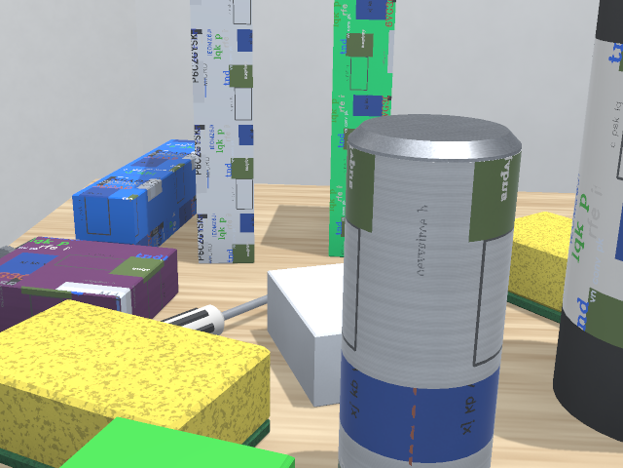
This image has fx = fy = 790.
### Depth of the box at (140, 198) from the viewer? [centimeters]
About 49.7 centimeters.

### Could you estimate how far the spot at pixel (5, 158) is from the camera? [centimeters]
Approximately 275.9 centimeters.

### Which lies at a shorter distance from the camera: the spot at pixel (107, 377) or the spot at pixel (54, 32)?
That would be the spot at pixel (107, 377).

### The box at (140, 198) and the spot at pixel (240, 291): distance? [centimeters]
My estimate is 9.2 centimeters.

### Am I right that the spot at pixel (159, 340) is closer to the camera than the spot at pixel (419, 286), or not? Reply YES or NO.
NO.

